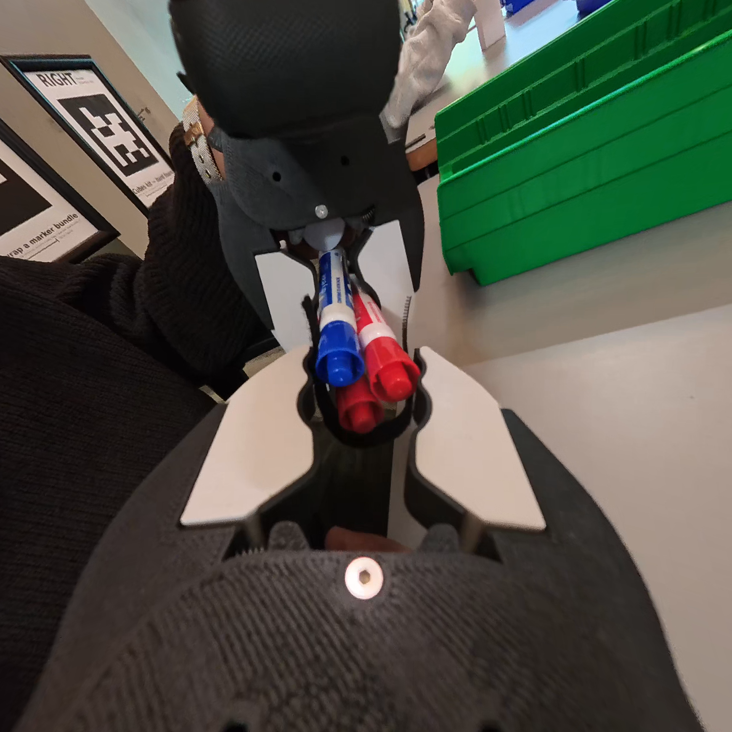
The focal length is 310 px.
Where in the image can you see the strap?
(368, 437)

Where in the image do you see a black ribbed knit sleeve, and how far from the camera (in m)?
[99, 356], 0.265 m

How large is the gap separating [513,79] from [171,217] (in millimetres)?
355

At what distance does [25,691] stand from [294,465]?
243 mm

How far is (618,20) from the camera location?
10.77 inches

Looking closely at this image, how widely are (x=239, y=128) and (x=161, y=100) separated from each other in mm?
4269

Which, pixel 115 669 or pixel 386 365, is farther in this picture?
pixel 386 365

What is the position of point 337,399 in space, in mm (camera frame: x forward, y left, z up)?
(122, 11, -13)

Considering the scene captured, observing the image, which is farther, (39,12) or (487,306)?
(39,12)

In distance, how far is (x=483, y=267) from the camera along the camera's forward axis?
26.0 cm

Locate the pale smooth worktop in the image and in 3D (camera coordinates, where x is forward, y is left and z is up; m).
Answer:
(594,396), at (0.172, -0.128, -0.017)

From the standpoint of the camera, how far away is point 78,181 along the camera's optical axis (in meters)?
2.686

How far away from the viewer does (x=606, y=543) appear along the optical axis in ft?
0.197

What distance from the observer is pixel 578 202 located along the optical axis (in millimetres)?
212

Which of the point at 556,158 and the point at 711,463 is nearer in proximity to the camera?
the point at 711,463

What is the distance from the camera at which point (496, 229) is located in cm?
23.2

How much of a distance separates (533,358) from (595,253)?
0.356 feet

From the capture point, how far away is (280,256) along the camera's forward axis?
15.3cm

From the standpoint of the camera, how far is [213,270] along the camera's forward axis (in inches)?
10.56

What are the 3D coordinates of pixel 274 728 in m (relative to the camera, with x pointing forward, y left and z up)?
(0.037, 0.011, -0.043)
